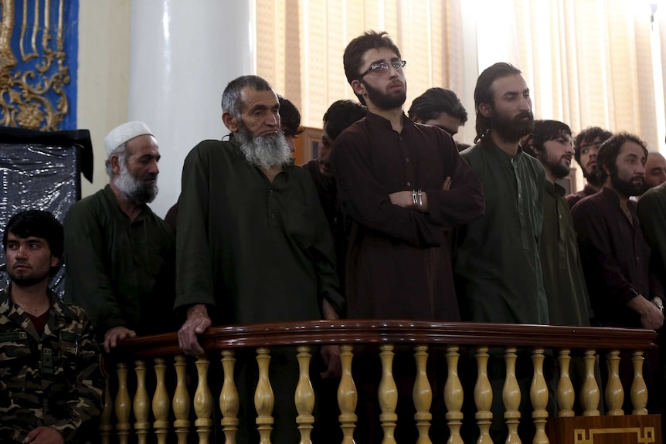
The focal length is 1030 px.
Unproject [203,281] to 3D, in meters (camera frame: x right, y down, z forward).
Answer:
(-0.51, 0.24, 4.07)

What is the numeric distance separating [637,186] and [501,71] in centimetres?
123

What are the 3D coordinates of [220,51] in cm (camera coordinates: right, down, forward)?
(-69, -105, 635)

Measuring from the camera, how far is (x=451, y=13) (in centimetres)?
869

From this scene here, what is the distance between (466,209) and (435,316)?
462mm

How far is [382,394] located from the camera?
3.82 m

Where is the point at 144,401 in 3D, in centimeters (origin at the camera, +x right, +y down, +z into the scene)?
(-77, 73, 417)

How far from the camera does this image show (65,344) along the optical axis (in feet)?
13.3

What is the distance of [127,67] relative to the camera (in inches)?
270

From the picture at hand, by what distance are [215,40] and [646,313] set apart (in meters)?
3.02

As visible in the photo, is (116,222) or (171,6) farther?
(171,6)

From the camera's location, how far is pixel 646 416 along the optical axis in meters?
4.38

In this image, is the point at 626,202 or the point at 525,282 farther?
the point at 626,202

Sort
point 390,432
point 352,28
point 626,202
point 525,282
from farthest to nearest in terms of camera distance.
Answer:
1. point 352,28
2. point 626,202
3. point 525,282
4. point 390,432

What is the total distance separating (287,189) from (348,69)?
2.15ft

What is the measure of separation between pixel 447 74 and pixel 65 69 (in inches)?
129

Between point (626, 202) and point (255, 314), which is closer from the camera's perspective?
point (255, 314)

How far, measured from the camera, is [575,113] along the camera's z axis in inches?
369

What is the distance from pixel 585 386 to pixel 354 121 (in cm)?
168

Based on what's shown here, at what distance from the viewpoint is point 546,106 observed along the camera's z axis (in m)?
9.20

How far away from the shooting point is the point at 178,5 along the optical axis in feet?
20.9

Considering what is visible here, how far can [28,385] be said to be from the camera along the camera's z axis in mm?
3975

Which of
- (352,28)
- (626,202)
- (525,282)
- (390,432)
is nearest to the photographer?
(390,432)
